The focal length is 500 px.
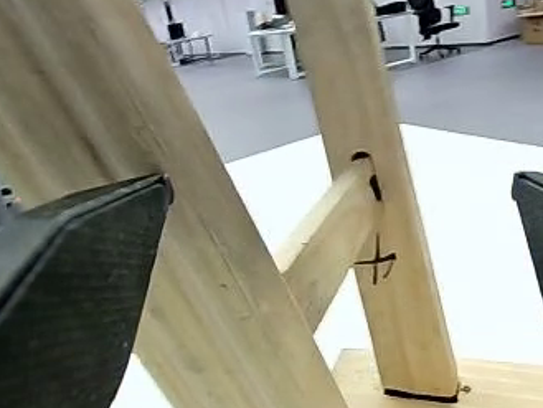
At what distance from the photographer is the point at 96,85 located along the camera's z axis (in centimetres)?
10.2

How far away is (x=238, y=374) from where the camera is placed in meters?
0.131

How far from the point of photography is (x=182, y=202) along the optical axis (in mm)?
112

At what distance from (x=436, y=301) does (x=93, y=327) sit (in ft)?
0.643

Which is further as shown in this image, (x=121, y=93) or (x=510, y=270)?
(x=510, y=270)

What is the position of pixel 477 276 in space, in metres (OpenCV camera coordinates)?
(0.156, 0.055, 0.368)

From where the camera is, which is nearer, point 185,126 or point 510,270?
point 185,126

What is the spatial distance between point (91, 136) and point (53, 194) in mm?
16

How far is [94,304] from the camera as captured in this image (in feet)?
0.256

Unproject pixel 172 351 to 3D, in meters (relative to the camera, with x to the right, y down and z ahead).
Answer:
(-0.024, 0.036, 0.130)

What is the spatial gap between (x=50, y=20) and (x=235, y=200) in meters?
0.052

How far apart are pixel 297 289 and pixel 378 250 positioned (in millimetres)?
96

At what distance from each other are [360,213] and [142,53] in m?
0.121

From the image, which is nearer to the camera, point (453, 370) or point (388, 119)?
point (388, 119)

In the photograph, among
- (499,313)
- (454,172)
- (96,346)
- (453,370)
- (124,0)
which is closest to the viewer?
(96,346)

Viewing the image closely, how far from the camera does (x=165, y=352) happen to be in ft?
0.428

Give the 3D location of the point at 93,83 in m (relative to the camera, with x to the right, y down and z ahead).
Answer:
(-0.035, -0.024, 0.103)

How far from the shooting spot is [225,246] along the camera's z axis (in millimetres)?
118

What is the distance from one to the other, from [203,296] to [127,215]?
0.133 ft

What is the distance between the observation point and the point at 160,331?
127 mm

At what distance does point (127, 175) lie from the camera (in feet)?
0.358

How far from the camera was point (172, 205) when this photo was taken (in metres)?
0.111

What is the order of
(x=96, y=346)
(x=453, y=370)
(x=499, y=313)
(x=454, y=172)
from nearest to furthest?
(x=96, y=346), (x=453, y=370), (x=499, y=313), (x=454, y=172)
